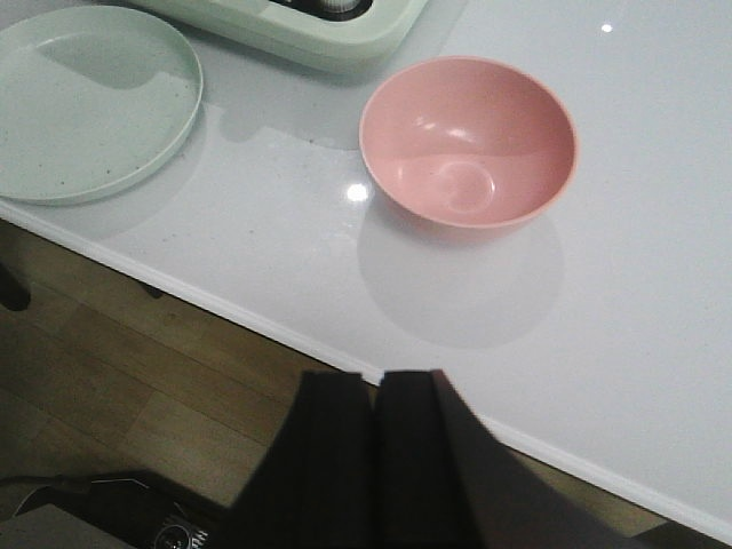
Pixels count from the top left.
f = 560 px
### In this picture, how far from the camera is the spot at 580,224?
38.9 cm

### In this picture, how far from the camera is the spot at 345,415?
9.3 cm

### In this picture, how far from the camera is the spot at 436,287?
36.7 cm

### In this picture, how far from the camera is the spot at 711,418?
33.1 cm

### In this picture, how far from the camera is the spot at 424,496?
7.7 cm

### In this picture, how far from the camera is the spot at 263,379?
112.3 cm

